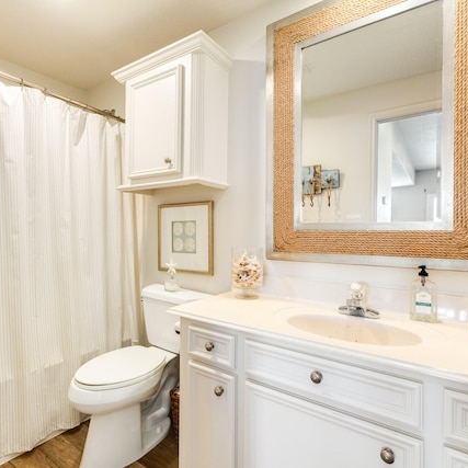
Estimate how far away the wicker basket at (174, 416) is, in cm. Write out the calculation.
Edges: (176, 386), (176, 437)
Real size ≈ 28.6 cm
Size in pixels = 437 − 386 = 51 px
Focal length ≈ 330 px
Depth = focal length × real size / size in pixels = 330 × 28.6 / 51 = 185.1 cm
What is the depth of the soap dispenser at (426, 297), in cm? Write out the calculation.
Edges: (424, 265), (424, 321)
Real size ≈ 20.9 cm
Size in pixels = 321 − 265 = 56 px
Depth = focal length × real size / size in pixels = 330 × 20.9 / 56 = 123.2 cm
